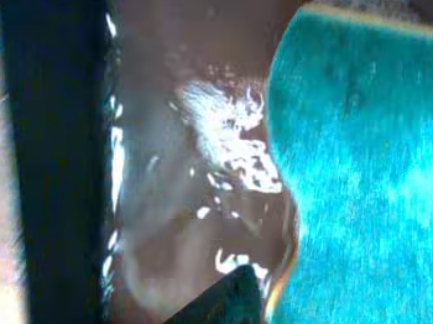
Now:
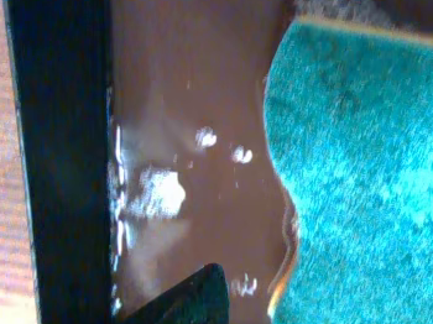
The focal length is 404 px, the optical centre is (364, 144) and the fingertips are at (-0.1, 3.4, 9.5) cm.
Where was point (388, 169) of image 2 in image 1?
[395, 167]
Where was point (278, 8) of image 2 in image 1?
out of view
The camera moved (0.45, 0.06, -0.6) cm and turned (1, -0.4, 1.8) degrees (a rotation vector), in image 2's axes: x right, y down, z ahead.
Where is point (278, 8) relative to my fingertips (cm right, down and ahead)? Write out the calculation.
Same point in image 1: out of view, so can't triangulate
Depth ≈ 13.9 cm
Right of the camera = (x - centre x) * depth / focal length = (278 - 364) * 13.9 / 404 = -3.0 cm
Down from the camera = (y - centre y) * depth / focal length = (8 - 144) * 13.9 / 404 = -4.7 cm
From the fingertips = (right, down, depth) - fingertips = (-3.0, -4.7, 13.9) - (-0.1, 3.4, 9.5) = (-2.9, -8.1, 4.4) cm
Between the fingers? no
